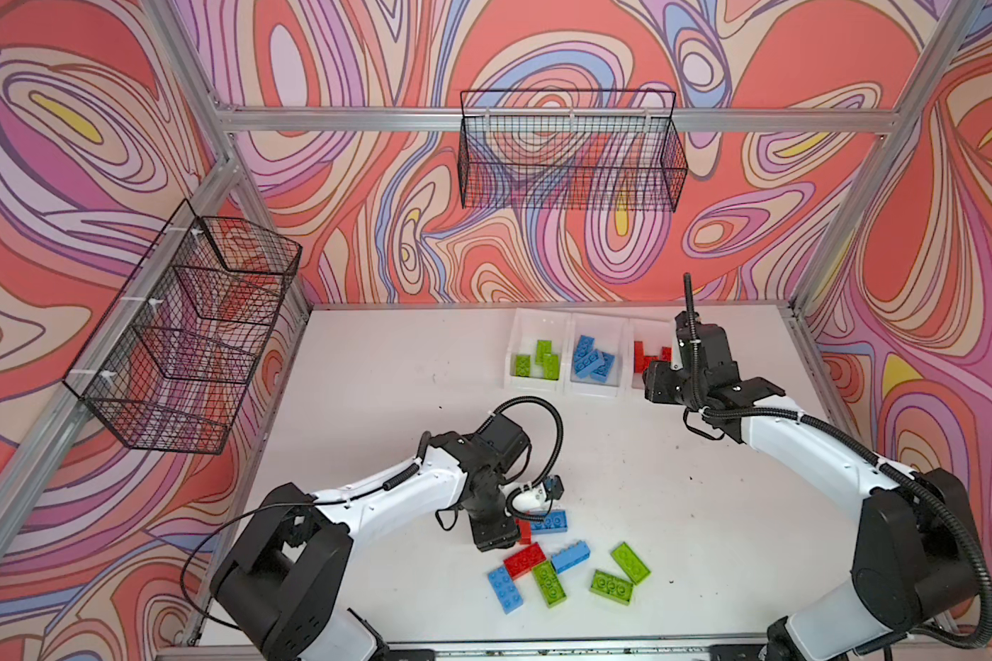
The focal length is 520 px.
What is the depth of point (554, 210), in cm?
110.3
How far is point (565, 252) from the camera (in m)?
1.19
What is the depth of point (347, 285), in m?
1.24
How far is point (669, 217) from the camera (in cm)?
112.2
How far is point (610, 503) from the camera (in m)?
0.92
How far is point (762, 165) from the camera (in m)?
1.03
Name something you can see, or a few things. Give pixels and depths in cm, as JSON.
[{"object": "green lego", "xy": [550, 363], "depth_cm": 111.2}, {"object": "green lego", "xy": [546, 358], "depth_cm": 111.8}]
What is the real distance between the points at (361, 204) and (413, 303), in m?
0.28
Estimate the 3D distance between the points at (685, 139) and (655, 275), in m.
0.32
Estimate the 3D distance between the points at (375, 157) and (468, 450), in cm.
65.7
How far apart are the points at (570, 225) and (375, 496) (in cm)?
78.4
